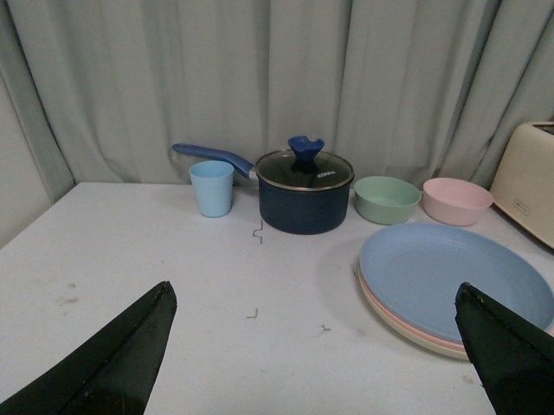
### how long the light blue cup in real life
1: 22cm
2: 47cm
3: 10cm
3

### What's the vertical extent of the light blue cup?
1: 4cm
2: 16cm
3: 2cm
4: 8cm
4

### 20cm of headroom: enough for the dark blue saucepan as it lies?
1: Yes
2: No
1

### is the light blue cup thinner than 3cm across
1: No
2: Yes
1

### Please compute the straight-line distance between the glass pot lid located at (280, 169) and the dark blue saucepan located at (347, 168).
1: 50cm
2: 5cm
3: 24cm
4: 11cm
4

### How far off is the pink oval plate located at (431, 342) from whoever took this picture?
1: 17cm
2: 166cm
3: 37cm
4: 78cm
3

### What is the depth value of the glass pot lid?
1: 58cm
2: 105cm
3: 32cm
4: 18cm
1

